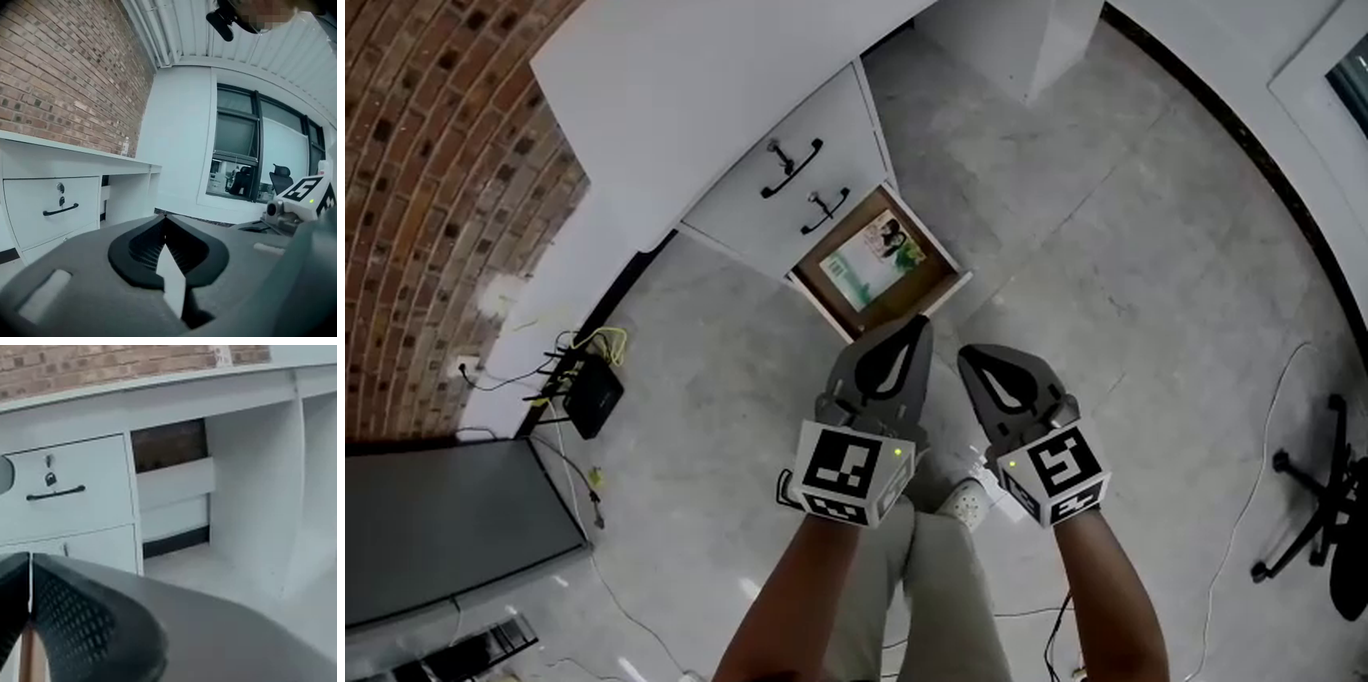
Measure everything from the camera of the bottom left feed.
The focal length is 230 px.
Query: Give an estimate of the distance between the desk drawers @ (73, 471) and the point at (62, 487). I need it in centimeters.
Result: Around 3.7 cm, point to point.
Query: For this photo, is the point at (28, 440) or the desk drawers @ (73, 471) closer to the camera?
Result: Pretty sure it's the point at (28, 440).
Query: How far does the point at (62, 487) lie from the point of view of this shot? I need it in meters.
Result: Roughly 0.421 m.
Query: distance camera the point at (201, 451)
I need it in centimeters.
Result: I'd estimate 119.3 cm.
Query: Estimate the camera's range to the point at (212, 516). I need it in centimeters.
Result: Its depth is about 122.7 cm.
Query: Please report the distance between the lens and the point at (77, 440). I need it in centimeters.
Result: About 40.2 cm from the camera.
